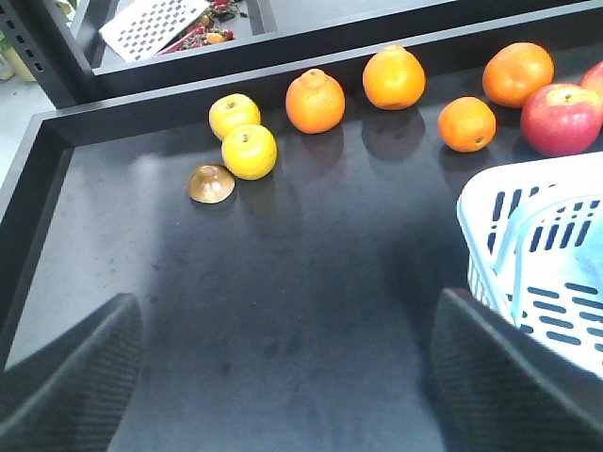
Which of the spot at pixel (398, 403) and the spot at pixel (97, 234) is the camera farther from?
Farther: the spot at pixel (97, 234)
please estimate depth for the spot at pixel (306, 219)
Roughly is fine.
It's about 635 mm away.
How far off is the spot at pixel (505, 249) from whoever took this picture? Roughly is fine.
Depth: 388 mm.
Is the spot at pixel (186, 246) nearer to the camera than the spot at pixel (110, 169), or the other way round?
The nearer one is the spot at pixel (186, 246).
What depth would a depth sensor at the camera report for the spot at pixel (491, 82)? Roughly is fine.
Approximately 677 mm.
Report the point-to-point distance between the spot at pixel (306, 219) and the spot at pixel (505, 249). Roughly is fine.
approx 292 mm
